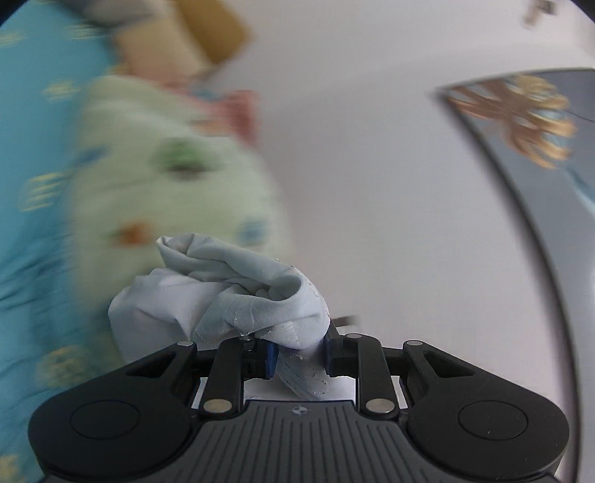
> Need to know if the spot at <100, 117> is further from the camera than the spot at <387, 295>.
no
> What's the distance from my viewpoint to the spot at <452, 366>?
3.0 inches or so.
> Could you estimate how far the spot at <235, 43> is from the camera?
28.7 inches or so.
